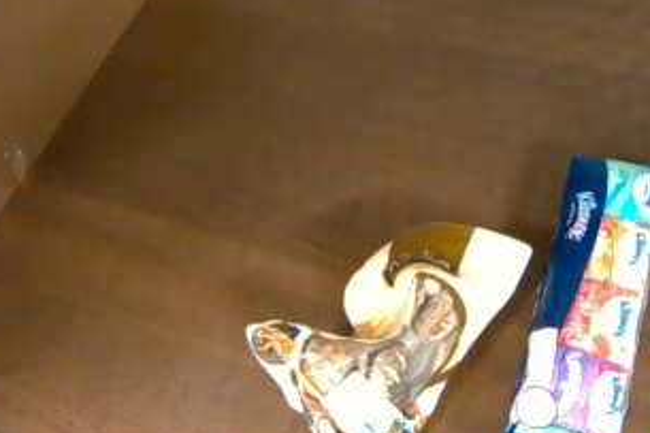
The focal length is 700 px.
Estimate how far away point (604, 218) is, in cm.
51.2
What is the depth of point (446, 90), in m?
0.684
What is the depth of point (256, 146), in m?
0.687
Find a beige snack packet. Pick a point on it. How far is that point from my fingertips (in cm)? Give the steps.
Where the fingertips would meet: at (306, 374), depth ≈ 9.5 cm
Beige snack packet: at (427, 291), depth ≈ 52.1 cm
Ahead = object depth − fingertip depth = 52.1 − 9.5 = 42.6 cm
Right of the fingertips ≈ 8.7 cm
Down from the fingertips ≈ 8.8 cm
Straight-line distance = √(ahead² + right² + down²) = √(42.6² + 8.7² + 8.8²) = 44.4 cm
